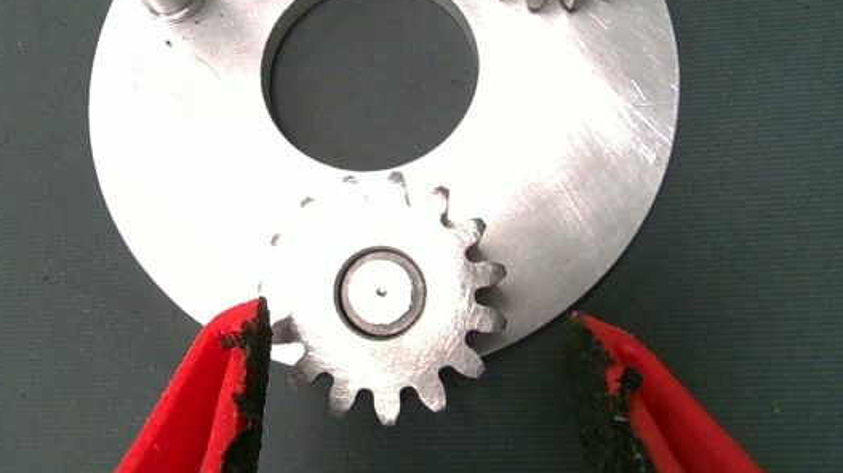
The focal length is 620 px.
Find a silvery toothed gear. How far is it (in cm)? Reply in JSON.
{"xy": [378, 277], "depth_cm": 10.3}
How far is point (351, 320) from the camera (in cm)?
10.3
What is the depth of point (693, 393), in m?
0.127
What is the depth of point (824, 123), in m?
0.135
